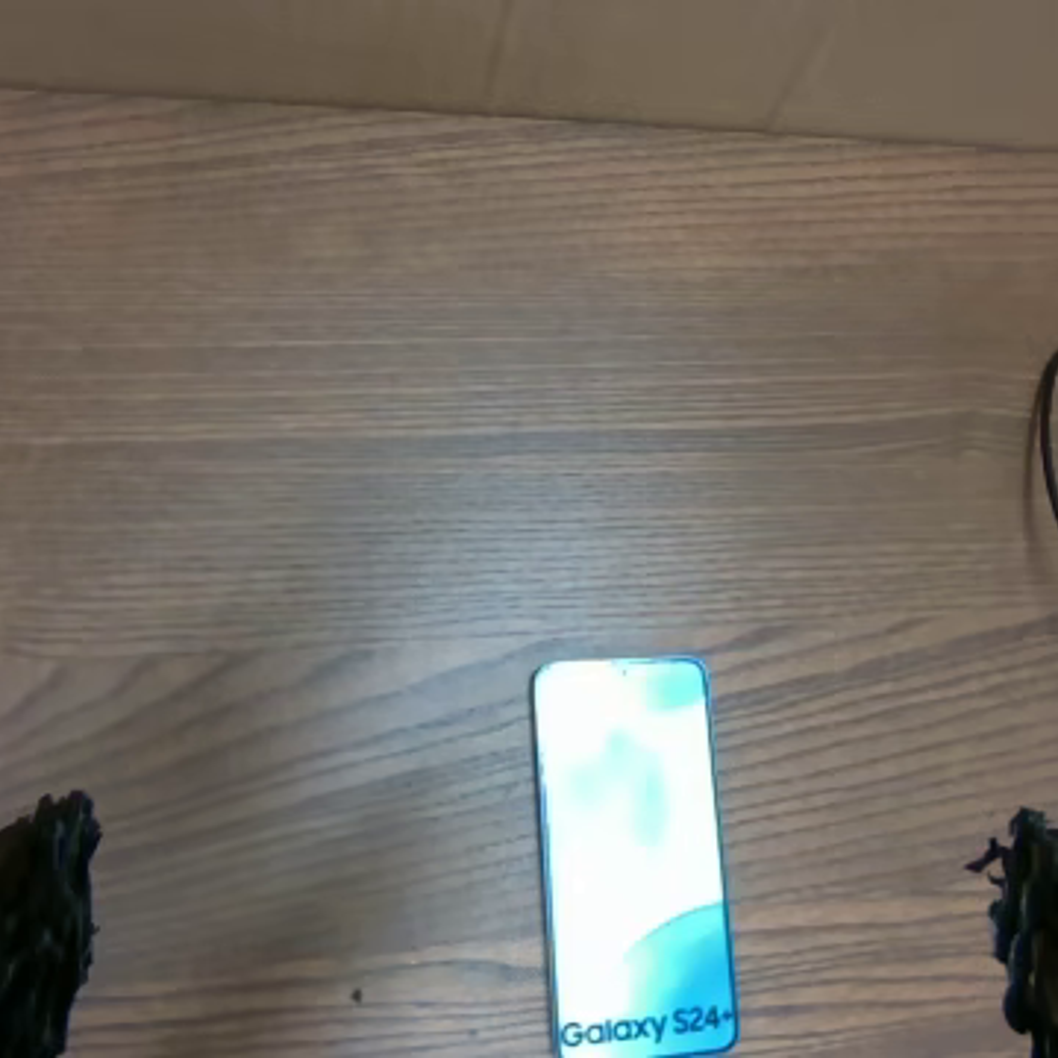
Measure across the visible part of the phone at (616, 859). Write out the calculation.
True span ≈ 7.3 cm
Endpoints: (545, 864), (721, 852)
Span in the image = √((721 - 545)² + (864 - 852)²) = 176 px
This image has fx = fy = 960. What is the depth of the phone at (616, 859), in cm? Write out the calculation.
Distance = focal length × true span / span in the image = 960 × 7.3 / 176 = 39.8 cm
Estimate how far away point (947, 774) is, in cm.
43.0
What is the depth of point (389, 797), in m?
0.38
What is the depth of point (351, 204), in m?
0.43
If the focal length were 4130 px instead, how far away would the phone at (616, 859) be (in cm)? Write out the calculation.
Distance = focal length × true span / span in the image = 4130 × 7.3 / 176 = 171.3 cm
